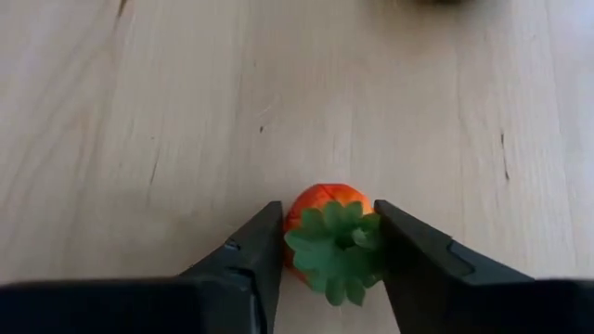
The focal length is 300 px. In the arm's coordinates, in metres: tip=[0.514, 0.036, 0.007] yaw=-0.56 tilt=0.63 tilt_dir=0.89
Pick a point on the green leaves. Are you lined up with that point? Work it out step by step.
Green leaves: at (372, 235)
Where the gripper would land if lowered vertically: (323, 218)
Offset right in the picture ≈ 0.009 m
Offset up in the picture ≈ -0.007 m
Picture right, in the arm's axes = (cos(yaw), sin(yaw)) = (cos(-0.56), sin(-0.56)) = (0.847, -0.531)
Picture up, in the arm's axes = (-sin(yaw), cos(yaw)) = (0.531, 0.847)
Move = offset right * picture right + offset up * picture up = 0.009 * (0.847, -0.531) + (-0.007) * (0.531, 0.847) = (0.004, -0.011) m
Goal = tip + move = (0.514, 0.036) + (0.004, -0.011) = (0.518, 0.025) m
Length of the move = sqrt(0.004^2 + (-0.011)^2) = 0.012 m
Lined up (within 0.02 m)? 0.012 < 0.02, so yes
